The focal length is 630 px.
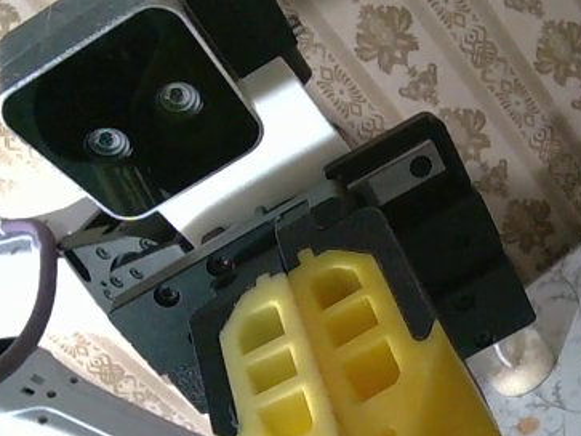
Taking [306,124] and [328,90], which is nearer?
[306,124]

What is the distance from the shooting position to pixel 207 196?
0.18m

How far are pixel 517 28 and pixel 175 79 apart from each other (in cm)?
60.6

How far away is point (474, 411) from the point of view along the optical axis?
11.6 centimetres

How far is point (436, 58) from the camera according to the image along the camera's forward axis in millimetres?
667

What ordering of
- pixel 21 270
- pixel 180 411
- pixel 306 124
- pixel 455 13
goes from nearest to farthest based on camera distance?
pixel 306 124 → pixel 21 270 → pixel 455 13 → pixel 180 411

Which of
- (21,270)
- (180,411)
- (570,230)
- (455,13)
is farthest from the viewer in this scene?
(180,411)

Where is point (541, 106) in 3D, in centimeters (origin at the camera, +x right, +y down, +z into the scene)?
(28.0, -12.5, 68.0)

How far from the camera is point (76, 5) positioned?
141 mm

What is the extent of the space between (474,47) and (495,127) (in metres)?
0.09

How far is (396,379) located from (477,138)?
0.61m

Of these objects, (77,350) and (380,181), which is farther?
(77,350)

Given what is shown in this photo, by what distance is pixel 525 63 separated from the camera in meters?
0.67

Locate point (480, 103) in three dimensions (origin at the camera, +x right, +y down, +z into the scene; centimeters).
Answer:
(20.9, -12.6, 68.0)

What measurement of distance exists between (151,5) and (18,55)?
0.105 ft

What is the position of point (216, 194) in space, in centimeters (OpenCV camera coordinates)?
(-2.0, -0.6, 17.9)

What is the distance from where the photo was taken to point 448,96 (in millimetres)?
678

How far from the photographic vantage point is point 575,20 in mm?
654

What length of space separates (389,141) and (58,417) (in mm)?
347

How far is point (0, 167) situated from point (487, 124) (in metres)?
0.52

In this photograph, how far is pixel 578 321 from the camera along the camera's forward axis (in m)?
0.55

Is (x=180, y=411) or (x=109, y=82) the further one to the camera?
(x=180, y=411)

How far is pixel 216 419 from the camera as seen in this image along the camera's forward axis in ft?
0.42
